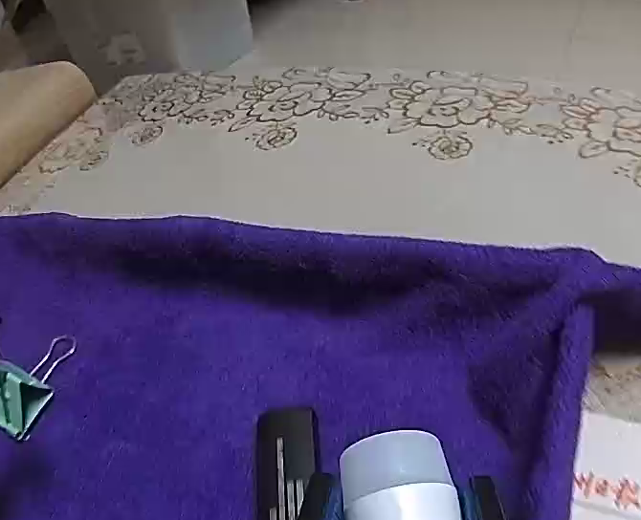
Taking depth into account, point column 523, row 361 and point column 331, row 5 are 188.9 cm apart.
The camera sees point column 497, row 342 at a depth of 19.0 cm.
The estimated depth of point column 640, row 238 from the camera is 23.6 cm.
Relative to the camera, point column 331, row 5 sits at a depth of 184.5 cm.
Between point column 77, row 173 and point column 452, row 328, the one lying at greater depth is point column 77, row 173.
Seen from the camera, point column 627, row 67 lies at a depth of 120.0 cm.
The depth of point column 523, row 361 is 17.7 cm.
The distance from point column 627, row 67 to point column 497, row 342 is 129.6 cm.
